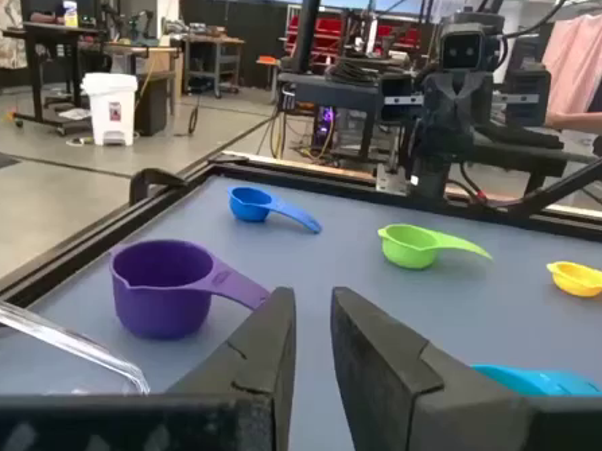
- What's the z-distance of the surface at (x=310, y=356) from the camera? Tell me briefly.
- Maybe 370mm.
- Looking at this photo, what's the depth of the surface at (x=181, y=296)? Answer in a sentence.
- I'd say 329mm.
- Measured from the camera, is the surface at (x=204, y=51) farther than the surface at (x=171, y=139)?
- Yep.
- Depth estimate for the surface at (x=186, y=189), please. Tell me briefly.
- Around 649mm.
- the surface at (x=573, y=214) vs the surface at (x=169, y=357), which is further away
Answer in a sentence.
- That would be the surface at (x=573, y=214).
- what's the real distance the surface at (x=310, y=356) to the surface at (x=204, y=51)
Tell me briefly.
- Roughly 5902mm.
